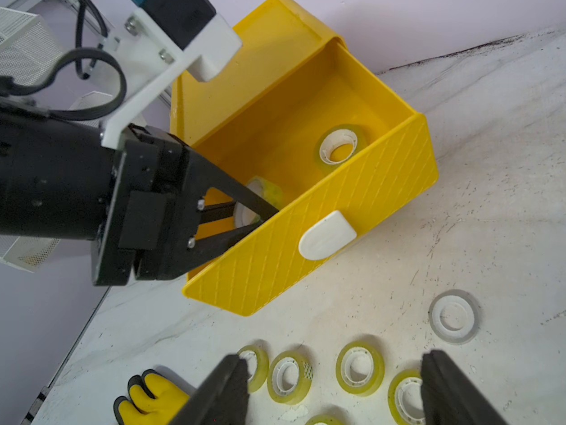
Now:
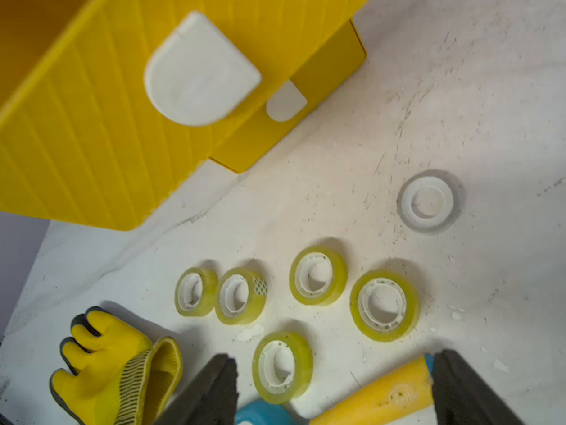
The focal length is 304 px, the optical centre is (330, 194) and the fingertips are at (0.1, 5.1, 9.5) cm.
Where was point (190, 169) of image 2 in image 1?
[296, 280]
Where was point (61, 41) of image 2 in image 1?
[268, 220]
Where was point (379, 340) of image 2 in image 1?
out of view
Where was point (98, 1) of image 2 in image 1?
[291, 204]
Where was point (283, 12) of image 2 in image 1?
[374, 202]
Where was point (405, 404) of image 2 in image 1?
out of view
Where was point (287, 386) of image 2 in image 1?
out of view
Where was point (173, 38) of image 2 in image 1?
[321, 221]
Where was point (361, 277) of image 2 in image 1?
[398, 374]
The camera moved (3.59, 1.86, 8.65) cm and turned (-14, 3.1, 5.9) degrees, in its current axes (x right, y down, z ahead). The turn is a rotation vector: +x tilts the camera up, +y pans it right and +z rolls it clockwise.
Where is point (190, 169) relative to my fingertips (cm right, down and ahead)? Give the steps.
Same point in image 1: (296, 280)
Lens distortion: small
Without the rotation = (296, 280) rotated by (14, -3.1, -5.9) degrees = (286, 208)
Shift in x = 286 − 190 = 96 px
Pixels from centre = 286 − 330 = -44 px
Depth = (focal length × move right − pixels from centre × move ahead) ÷ shift = (304 × 3.59 − (-44) × 8.65) ÷ 96 = (1091.36 − (-380.6)) ÷ 96 = 1471.96 ÷ 96 = 15.3 cm
Right of the camera = (x − centre x) × depth ÷ focal length = (190 − 330) × 15.3 ÷ 304 = -7.0 cm
Down from the camera = (y − centre y) × depth ÷ focal length = (169 − 194) × 15.3 ÷ 304 = -1.3 cm
Offset = (right, down, depth) − fingertips = (-7.0, -1.3, 15.3) − (0.1, 5.1, 9.5) = (-7.1, -6.4, 5.8) cm
Would the fingertips close on that exact spot? no
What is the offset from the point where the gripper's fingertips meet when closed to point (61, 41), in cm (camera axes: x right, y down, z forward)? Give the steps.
Same point in image 1: (268, 220)
Lens distortion: small
Without the rotation = (268, 220) rotated by (14, -3.1, -5.9) degrees = (249, 152)
Shift in x = 249 − 61 = 188 px
Pixels from centre = 249 − 330 = -81 px
Depth = (focal length × move right − pixels from centre × move ahead) ÷ shift = (304 × 3.59 − (-81) × 8.65) ÷ 188 = (1091.36 − (-700.65)) ÷ 188 = 1792.01 ÷ 188 = 9.5 cm
Right of the camera ≈ -8.5 cm
Down from the camera ≈ -4.5 cm
Offset = (right, down, depth) − fingertips = (-8.5, -4.5, 9.5) − (0.1, 5.1, 9.5) = (-8.6, -9.6, 0.0) cm
Would the fingertips close on that exact spot? no
